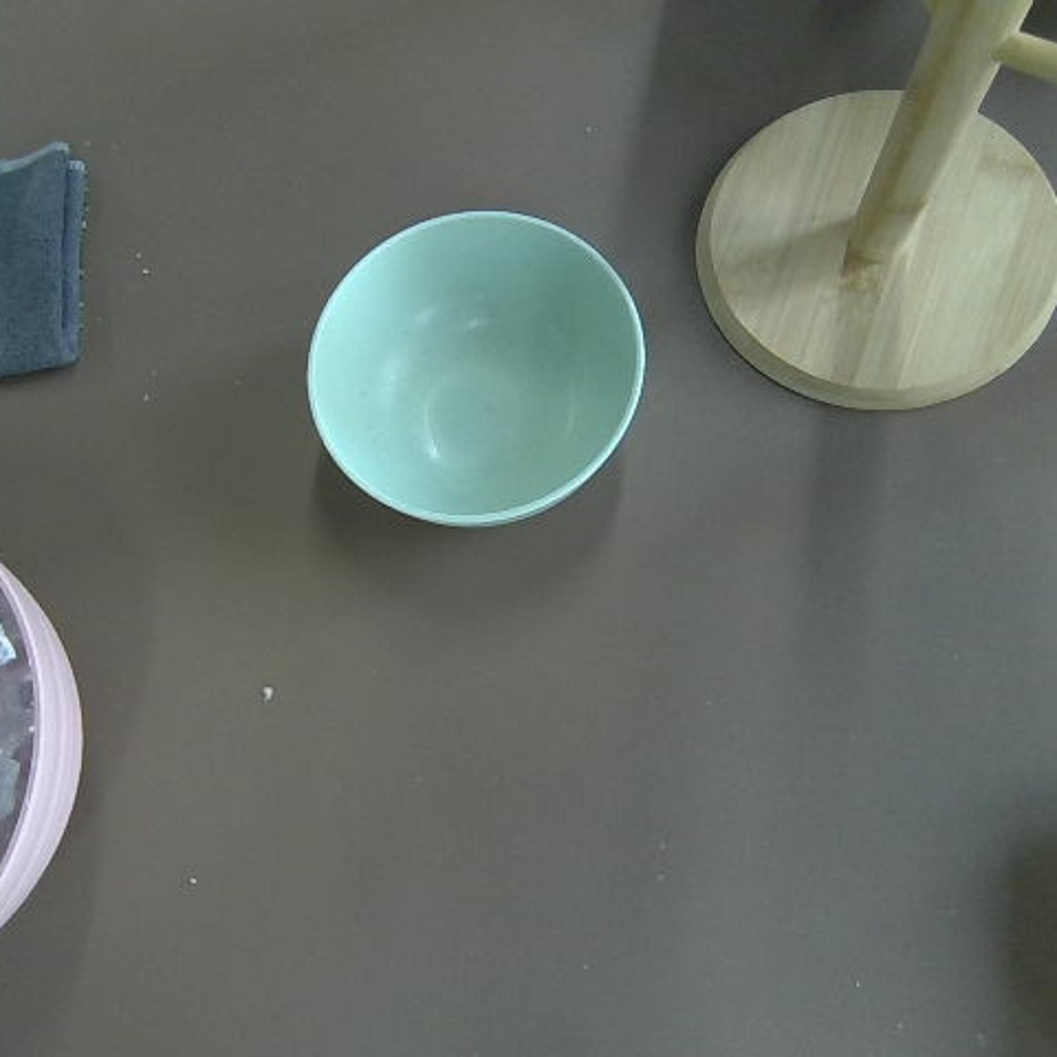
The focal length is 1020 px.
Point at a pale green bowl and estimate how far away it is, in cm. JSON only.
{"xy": [476, 362], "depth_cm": 45.3}
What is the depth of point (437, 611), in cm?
43.9
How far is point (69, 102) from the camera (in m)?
0.549
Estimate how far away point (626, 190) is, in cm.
48.0
